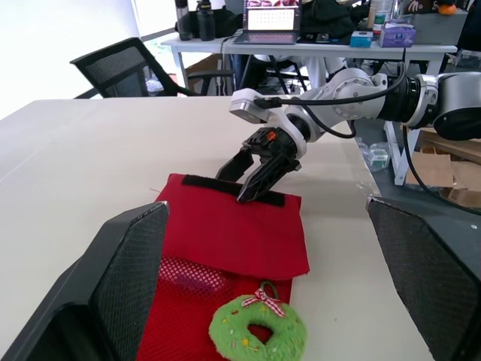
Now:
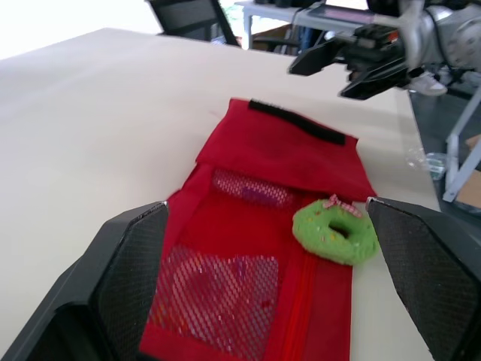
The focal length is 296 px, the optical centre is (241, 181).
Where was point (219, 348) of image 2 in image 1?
out of view
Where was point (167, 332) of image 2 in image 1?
out of view
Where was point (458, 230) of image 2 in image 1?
on the gripper
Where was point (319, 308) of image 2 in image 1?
out of view
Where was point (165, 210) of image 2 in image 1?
on the gripper
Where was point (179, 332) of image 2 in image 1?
out of view
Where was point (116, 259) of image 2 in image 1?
on the gripper
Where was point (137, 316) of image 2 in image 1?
on the gripper
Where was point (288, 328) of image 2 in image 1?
out of view
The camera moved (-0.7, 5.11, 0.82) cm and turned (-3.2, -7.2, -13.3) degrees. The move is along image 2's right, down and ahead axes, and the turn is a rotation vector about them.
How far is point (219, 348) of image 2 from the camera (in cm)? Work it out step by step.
Same point in image 1: out of view, so can't triangulate
Depth by eye ≈ 18.5 cm
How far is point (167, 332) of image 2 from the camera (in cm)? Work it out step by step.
Same point in image 1: out of view, so can't triangulate
Depth by eye ≈ 19.0 cm
